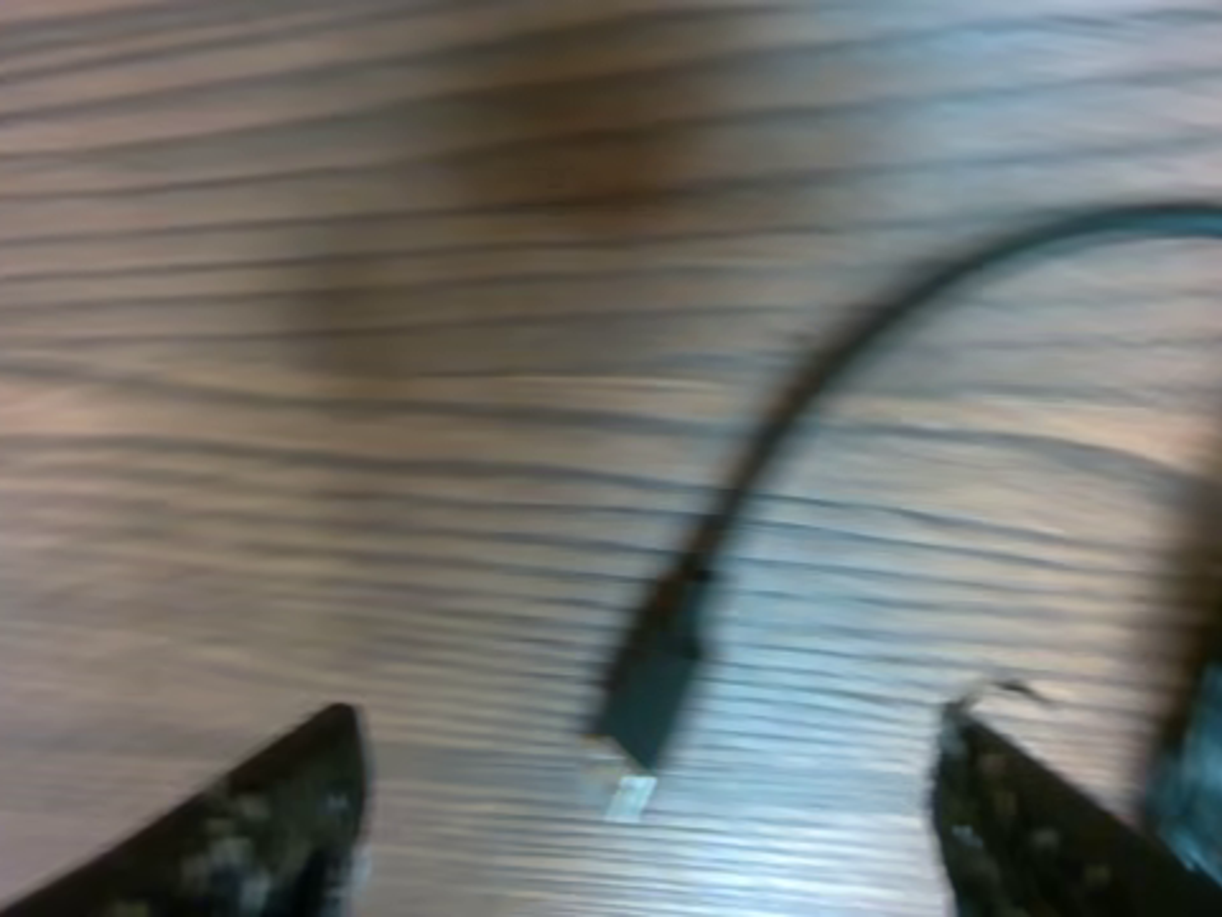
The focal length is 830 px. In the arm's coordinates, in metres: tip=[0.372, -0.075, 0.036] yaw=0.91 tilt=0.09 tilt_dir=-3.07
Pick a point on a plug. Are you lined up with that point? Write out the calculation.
Plug: at (660, 661)
Where the gripper would land: (670, 566)
Gap right in the picture: about -0.001 m
Gap up in the picture: about -0.018 m
Picture right, in the arm's axes = (cos(yaw), sin(yaw)) = (cos(0.91), sin(0.91)) = (0.614, 0.790)
Picture up, in the arm's axes = (-sin(yaw), cos(yaw)) = (-0.790, 0.614)
Move = gap right * picture right + gap up * picture up = -0.001 * (0.614, 0.790) + (-0.018) * (-0.790, 0.614) = (0.014, -0.012) m
Goal = tip + move = (0.372, -0.075) + (0.014, -0.012) = (0.386, -0.087) m
Length of the move = sqrt(0.014^2 + (-0.012)^2) = 0.018 m
Lined up (within 0.02 m)? 0.018 < 0.02, so yes
